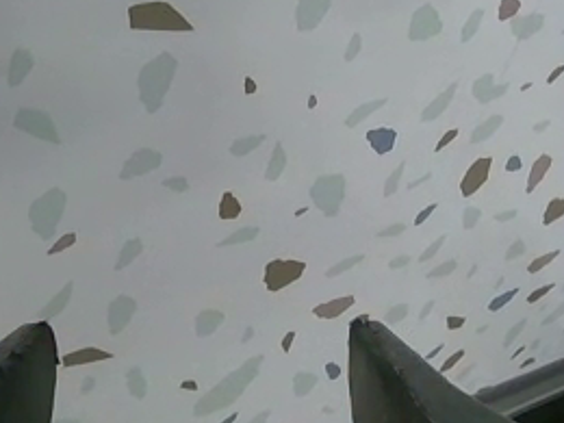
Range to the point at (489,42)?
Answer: 27.3 centimeters
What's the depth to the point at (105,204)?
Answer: 22.7 centimeters
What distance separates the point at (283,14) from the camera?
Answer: 21.7 centimeters
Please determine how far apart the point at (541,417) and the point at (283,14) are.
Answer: 42.3 centimeters
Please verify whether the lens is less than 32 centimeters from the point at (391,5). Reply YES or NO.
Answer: YES
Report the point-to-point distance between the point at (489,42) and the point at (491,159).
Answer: 6.2 centimeters
